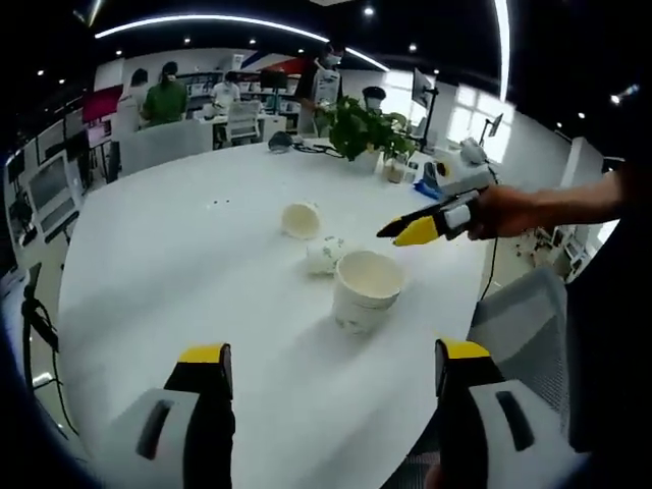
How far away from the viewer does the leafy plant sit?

Roughly 67.4 cm

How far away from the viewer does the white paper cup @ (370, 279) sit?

Roughly 24.5 cm

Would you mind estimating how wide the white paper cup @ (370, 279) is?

Roughly 6.5 cm

